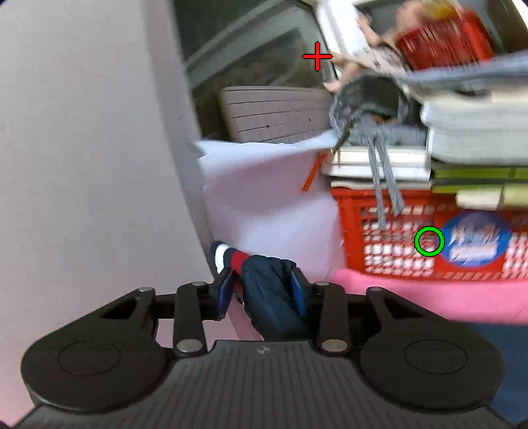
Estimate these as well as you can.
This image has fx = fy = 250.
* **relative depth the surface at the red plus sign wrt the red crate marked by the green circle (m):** 0.116
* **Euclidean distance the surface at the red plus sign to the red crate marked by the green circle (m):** 0.355
